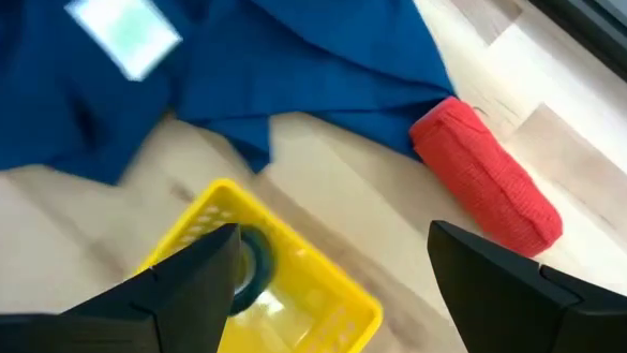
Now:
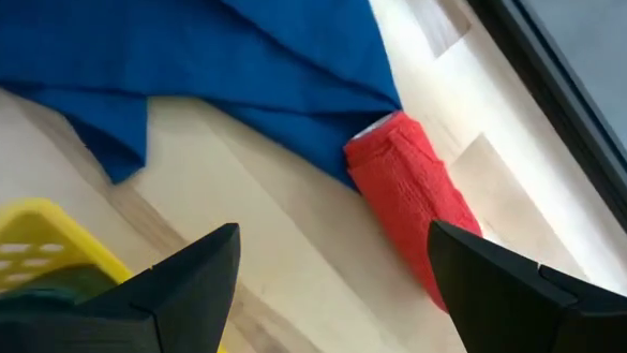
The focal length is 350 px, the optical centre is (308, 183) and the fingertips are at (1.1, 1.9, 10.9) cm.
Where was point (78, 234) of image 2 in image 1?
[246, 197]
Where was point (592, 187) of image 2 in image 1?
out of view
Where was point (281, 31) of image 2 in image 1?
[351, 54]
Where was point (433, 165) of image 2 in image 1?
[481, 135]
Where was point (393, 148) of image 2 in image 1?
[444, 126]
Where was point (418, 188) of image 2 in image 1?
[469, 155]
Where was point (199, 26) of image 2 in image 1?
[295, 61]
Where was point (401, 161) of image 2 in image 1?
[452, 135]
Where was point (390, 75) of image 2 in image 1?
[444, 69]
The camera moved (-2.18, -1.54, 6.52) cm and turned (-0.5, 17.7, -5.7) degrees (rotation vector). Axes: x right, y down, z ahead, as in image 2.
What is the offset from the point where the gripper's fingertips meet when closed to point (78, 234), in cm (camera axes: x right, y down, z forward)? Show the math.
Match in image 1: (246, 197)
Lens distortion: small
With the camera's turn undone = (246, 197) rotated by (0.5, -17.7, 5.7) degrees = (123, 183)
Parallax in y = 183 - 234 = -51 px
Pixels from centre = 183 - 183 = 0 px
Depth = (focal length × move down - pixels from centre × move ahead) / parallax = (350 × (-1.54) - 0 × 6.52) / (-51) = (-539 - 0) / (-51) = -539 / (-51) = 10.6 cm
Right of the camera = (x - centre x) × depth / focal length = (78 - 308) × 10.6 / 350 = -7.0 cm
Down from the camera = (y - centre y) × depth / focal length = (234 - 183) × 10.6 / 350 = 1.5 cm
From the fingertips = (right, down, depth) - fingertips = (-7.0, 1.5, 10.6) - (1.1, 1.9, 10.9) = (-8.1, -0.4, -0.3) cm
Would closing now pinch that exact spot? no
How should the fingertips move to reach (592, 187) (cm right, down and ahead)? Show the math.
Match in image 1: out of view, so can't triangulate
Depth ≈ 25.4 cm
Right of the camera ≈ 20.9 cm
Down from the camera ≈ 0.3 cm
From the fingertips = (right, down, depth) - fingertips = (20.9, 0.3, 25.4) - (1.1, 1.9, 10.9) = (19.8, -1.6, 14.5) cm
Would closing now pinch that exact spot? no
